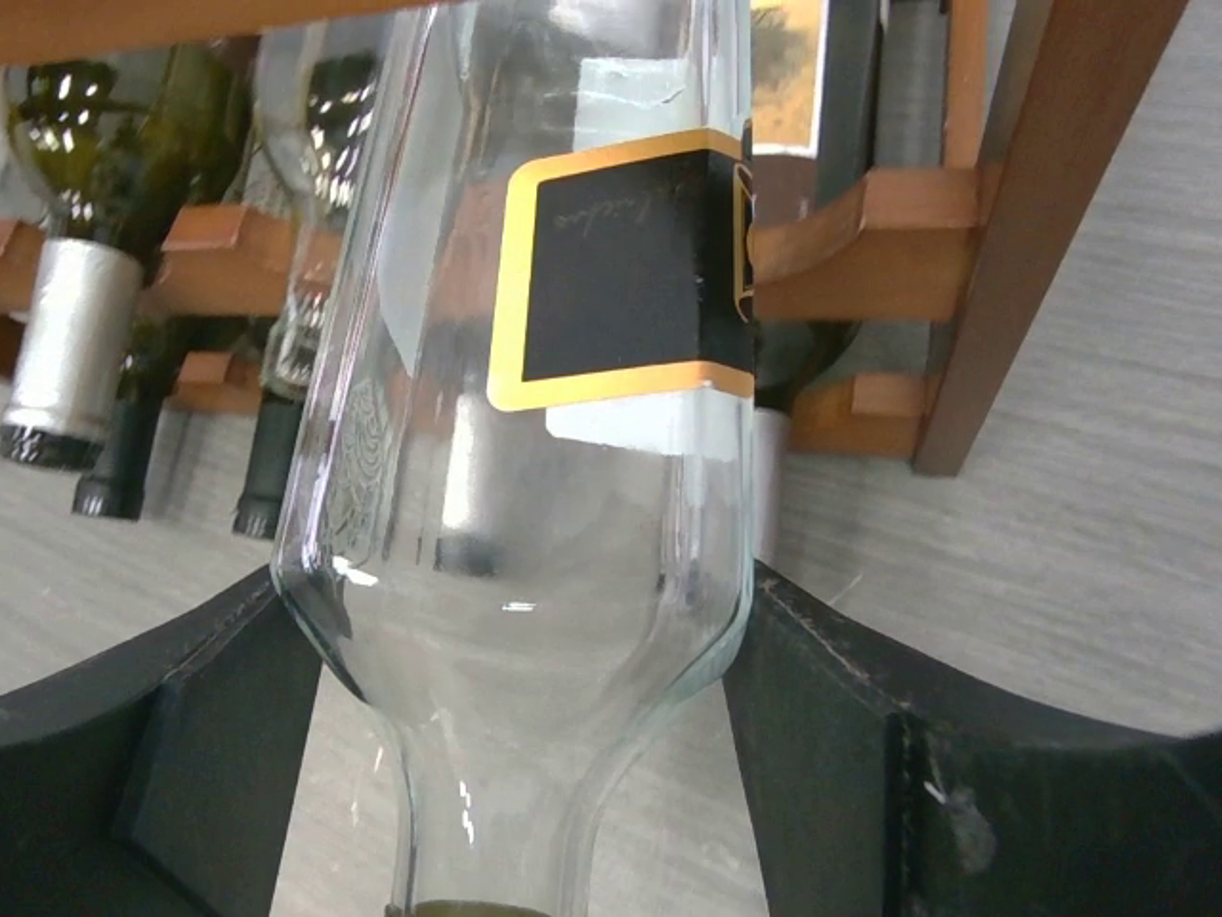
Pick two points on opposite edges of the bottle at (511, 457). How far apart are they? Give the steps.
Real size ~ 6.5 cm
Edge pixels: (296, 455), (746, 460)
Size in the image = sqrt((746 - 296)**2 + (460 - 455)**2) = 450 px
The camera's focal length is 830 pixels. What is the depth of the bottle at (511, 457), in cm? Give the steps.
Depth = focal length * real size / size in the image = 830 * 6.5 / 450 = 12.0 cm
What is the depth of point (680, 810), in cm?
29.2
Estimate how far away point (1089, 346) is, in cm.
29.3
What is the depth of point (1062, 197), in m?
0.150
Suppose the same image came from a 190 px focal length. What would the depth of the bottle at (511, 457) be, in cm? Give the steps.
Depth = focal length * real size / size in the image = 190 * 6.5 / 450 = 2.7 cm
